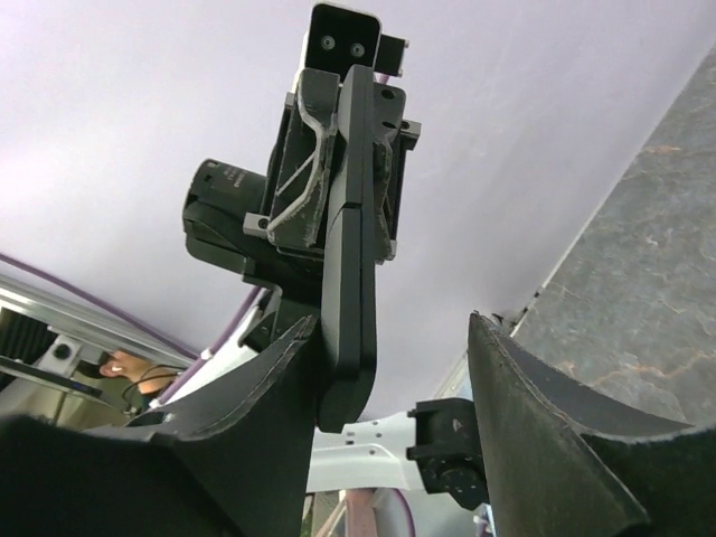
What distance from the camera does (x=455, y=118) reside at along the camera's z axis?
648mm

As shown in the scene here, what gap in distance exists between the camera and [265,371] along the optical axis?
9.9 cm

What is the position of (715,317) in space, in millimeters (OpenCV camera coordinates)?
(302, 41, 381)

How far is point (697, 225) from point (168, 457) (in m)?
0.529

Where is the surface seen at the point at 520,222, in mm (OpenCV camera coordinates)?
(244, -70, 706)

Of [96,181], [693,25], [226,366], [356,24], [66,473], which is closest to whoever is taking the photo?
[66,473]

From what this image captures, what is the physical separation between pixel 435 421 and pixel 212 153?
0.462 metres

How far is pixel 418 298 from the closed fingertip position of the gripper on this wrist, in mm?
619

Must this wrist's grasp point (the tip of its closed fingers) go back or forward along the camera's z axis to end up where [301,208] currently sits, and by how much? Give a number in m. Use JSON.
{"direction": "forward", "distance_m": 0.055}

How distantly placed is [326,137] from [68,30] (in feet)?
2.010

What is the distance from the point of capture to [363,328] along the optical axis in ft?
0.401

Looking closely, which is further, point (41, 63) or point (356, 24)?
point (41, 63)

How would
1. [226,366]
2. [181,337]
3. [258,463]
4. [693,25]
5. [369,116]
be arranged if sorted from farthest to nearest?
[181,337], [693,25], [226,366], [369,116], [258,463]

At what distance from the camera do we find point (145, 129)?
2.191ft

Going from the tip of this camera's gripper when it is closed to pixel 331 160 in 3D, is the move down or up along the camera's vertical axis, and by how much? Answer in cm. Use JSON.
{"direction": "up", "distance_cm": 5.6}

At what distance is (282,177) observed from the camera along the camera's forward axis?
9.79 inches

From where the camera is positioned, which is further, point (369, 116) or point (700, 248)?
point (700, 248)

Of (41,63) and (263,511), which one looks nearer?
(263,511)

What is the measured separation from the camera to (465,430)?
1.477 ft

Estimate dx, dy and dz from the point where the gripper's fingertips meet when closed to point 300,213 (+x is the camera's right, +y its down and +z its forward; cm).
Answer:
(-3.6, -4.1, 5.9)

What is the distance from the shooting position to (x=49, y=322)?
0.768 metres

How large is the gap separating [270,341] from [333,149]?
0.219 m

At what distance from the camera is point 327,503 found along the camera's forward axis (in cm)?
100.4

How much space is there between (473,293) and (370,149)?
0.619 metres

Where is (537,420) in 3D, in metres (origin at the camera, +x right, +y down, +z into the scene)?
(0.028, 0.023, 0.072)

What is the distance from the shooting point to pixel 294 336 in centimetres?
12.4

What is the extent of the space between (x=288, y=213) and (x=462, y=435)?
1.056 feet
